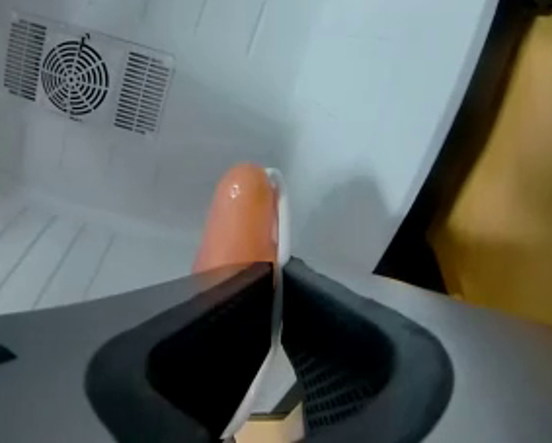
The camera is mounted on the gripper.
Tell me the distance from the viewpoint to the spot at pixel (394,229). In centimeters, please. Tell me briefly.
The depth is 15.5cm.
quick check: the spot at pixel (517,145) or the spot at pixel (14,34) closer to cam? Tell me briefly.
I'd say the spot at pixel (517,145).
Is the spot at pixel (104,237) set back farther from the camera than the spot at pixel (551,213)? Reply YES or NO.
YES
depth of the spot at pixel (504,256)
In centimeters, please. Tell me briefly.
The spot at pixel (504,256) sits about 13.6cm away.
